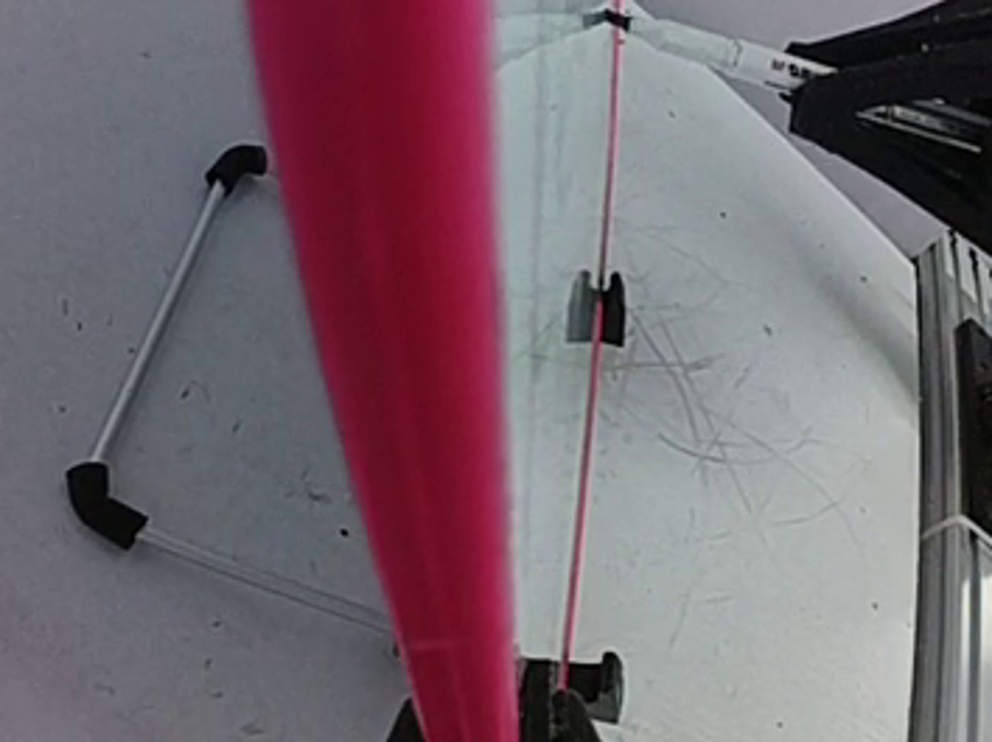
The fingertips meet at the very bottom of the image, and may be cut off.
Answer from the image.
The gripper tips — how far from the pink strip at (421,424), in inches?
Roughly 2.7 in.
